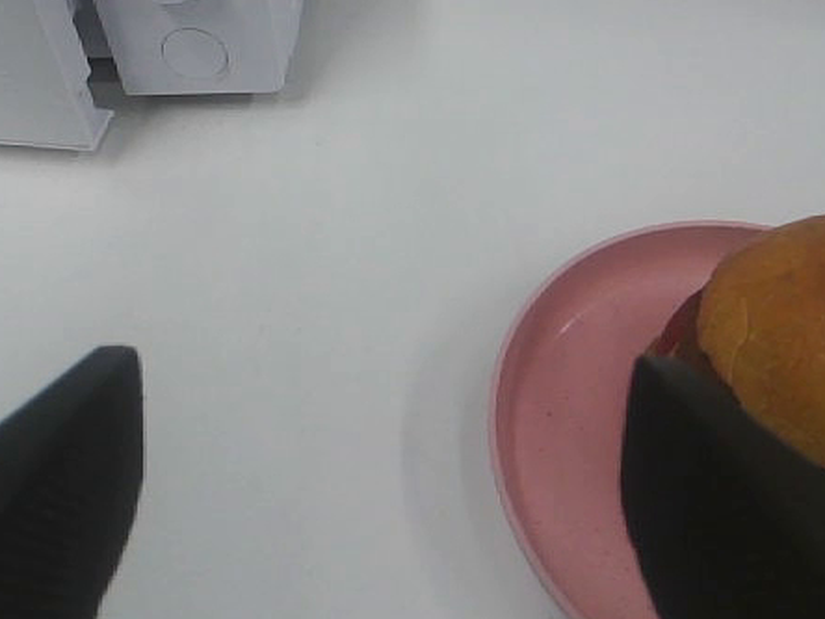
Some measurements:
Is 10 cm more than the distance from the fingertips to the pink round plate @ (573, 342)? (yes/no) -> no
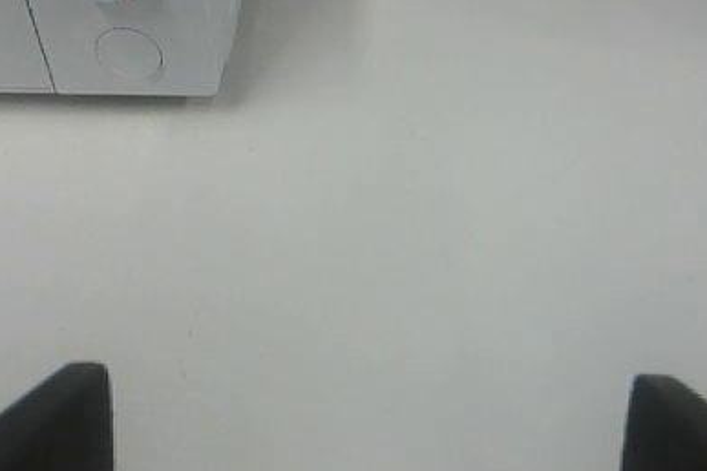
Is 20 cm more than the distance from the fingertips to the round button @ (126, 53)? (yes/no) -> no
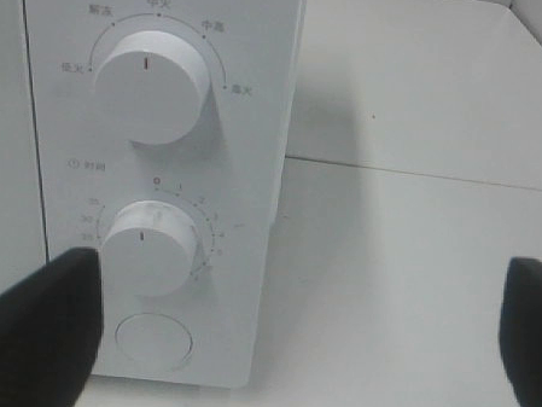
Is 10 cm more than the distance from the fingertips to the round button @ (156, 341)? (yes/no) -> no
